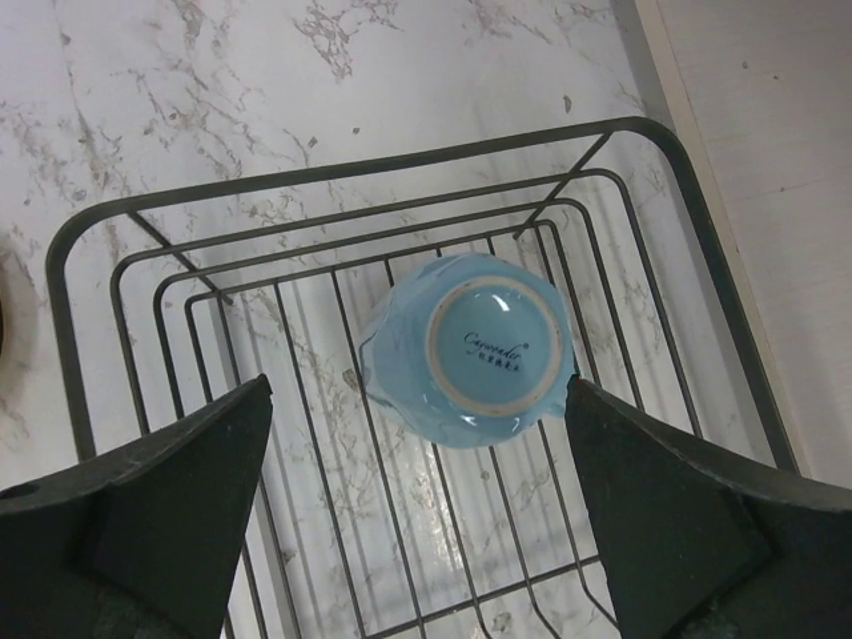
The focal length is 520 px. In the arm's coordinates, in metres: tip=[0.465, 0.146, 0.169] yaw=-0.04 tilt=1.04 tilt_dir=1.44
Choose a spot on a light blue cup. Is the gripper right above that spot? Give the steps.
Light blue cup: at (466, 353)
Going straight down, the gripper lands at: (405, 395)
Offset right in the picture ≈ 0.020 m
Offset up in the picture ≈ 0.013 m
Picture right, in the arm's axes = (cos(yaw), sin(yaw)) = (cos(-0.04), sin(-0.04)) = (0.999, -0.040)
Picture up, in the arm's axes = (-sin(yaw), cos(yaw)) = (0.040, 0.999)
Move = offset right × picture right + offset up × picture up = 0.020 × (0.999, -0.040) + 0.013 × (0.040, 0.999) = (0.021, 0.012) m
New position = tip + move = (0.465, 0.146) + (0.021, 0.012) = (0.486, 0.158) m
Length of the move = √(0.021² + 0.012²) = 0.024 m
Lined up (within 0.02 m)? 0.024 ≥ 0.02, so no
